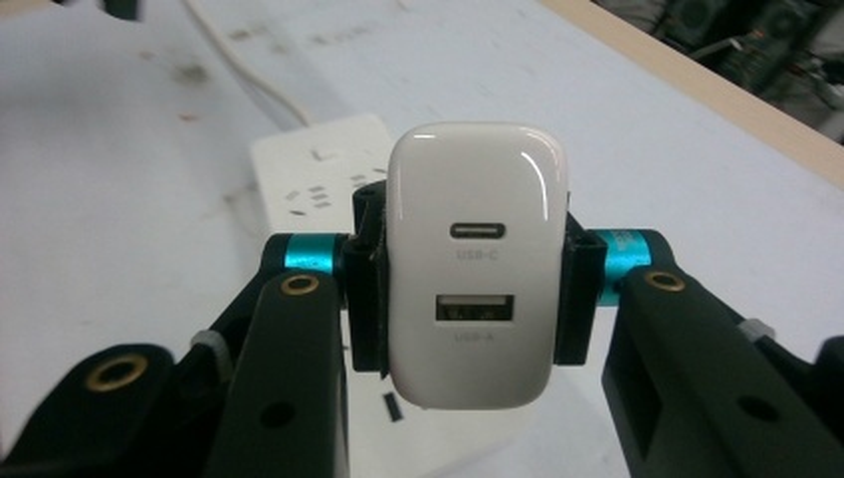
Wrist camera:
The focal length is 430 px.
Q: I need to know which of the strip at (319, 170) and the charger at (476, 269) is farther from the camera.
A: the strip
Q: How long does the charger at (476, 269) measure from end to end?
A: 0.059 meters
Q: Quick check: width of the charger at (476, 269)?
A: 0.034 meters
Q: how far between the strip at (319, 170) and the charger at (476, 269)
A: 0.195 meters
